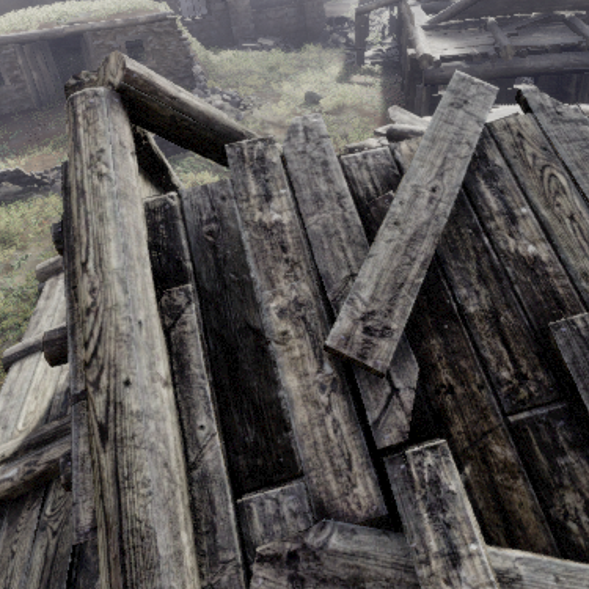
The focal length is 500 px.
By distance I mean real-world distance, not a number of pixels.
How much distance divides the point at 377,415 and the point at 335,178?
63.6 inches

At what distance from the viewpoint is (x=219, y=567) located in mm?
2755

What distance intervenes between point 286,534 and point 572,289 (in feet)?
7.46

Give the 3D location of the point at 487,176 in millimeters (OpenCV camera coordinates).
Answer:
(1399, -868, 3552)

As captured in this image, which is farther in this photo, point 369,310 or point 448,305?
point 448,305

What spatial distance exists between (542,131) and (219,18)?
28482 mm

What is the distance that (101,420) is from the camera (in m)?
2.78

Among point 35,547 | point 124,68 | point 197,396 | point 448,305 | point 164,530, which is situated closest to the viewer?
point 164,530

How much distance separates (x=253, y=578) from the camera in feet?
8.94

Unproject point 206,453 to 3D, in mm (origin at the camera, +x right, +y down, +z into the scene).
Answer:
(-485, 844, 2930)

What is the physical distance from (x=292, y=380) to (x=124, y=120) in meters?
2.18

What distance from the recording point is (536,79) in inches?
604

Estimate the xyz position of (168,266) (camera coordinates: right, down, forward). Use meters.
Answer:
(-0.83, -0.21, 3.32)

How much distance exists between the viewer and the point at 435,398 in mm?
3058

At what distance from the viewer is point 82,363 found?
119 inches

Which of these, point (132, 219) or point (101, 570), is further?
point (132, 219)

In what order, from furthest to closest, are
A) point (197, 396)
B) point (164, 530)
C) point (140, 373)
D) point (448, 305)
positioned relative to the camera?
point (448, 305) → point (197, 396) → point (140, 373) → point (164, 530)

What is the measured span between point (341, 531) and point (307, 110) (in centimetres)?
1778

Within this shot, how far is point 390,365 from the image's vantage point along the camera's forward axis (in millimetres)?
3010

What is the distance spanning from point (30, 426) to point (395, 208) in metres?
4.83

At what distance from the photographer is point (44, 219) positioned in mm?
14588

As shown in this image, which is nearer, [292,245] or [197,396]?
[197,396]

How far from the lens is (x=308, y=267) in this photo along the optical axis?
329 cm
